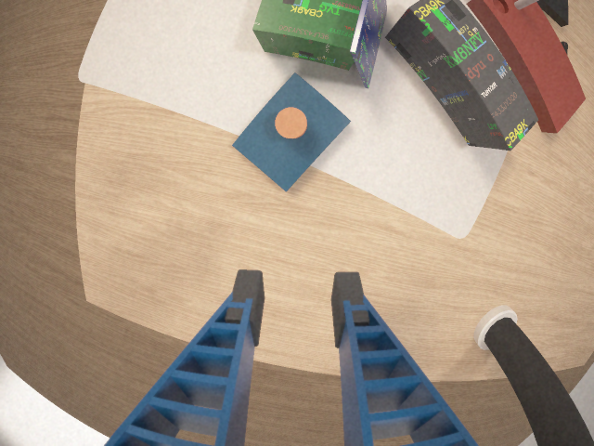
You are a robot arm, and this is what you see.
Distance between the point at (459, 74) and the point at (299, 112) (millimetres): 165 mm
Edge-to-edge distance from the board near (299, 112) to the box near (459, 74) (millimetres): 109 mm
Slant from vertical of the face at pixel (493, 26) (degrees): 0 degrees
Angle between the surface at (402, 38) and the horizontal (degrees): 90 degrees
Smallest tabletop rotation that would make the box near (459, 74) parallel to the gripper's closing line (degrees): 46 degrees
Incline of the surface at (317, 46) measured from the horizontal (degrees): 90 degrees
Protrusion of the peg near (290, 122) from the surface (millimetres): 35 mm
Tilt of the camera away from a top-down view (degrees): 18 degrees
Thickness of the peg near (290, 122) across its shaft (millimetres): 31 mm
